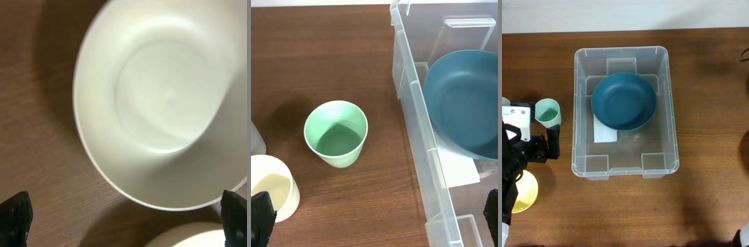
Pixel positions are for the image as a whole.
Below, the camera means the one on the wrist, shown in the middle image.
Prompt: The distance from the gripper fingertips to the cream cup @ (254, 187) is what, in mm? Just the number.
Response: 261

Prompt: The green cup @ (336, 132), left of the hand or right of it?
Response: left

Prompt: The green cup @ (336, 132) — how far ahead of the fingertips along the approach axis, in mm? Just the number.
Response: 231

